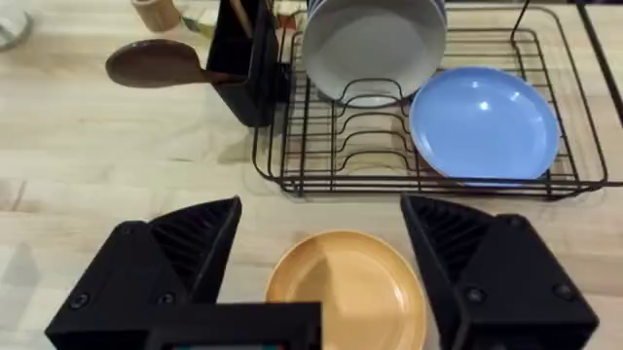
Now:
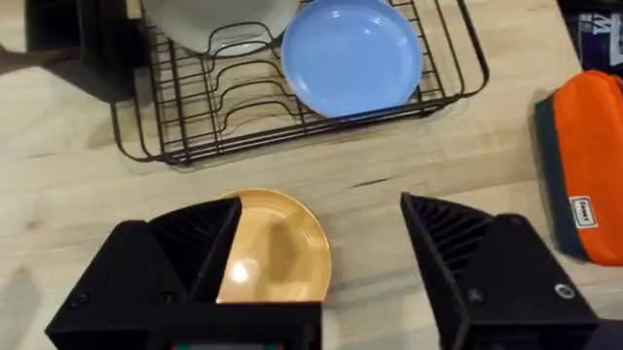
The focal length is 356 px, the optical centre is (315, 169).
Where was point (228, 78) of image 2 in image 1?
[354, 124]
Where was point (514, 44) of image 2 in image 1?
out of view
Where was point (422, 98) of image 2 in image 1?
[551, 179]
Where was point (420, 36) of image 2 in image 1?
[556, 118]
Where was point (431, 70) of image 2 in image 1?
[565, 154]
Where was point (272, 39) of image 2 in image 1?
[401, 97]
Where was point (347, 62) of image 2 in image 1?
[474, 130]
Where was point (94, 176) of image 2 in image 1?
[217, 187]
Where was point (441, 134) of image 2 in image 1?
[570, 223]
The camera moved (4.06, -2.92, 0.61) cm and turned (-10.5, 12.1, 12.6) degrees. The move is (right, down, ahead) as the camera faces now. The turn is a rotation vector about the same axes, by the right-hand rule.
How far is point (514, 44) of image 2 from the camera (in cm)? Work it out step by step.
In image 1: out of view, so can't triangulate
Depth ≈ 52.2 cm
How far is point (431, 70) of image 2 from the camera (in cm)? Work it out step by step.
In image 1: (565, 154)
Lens distortion: small
Without the rotation = (565, 154) rotated by (10.5, -12.1, -12.6) degrees = (458, 50)
Disparity in x = 458 - 431 = 27 px
Pixels from centre = 458 - 315 = 143 px
Depth = (focal length × move right - pixels from centre × move ahead) / disparity = (356 × 4.06 - 143 × 0.61) / 27 = (1445.36 - 87.23) / 27 = 1358.13 / 27 = 50.3 cm
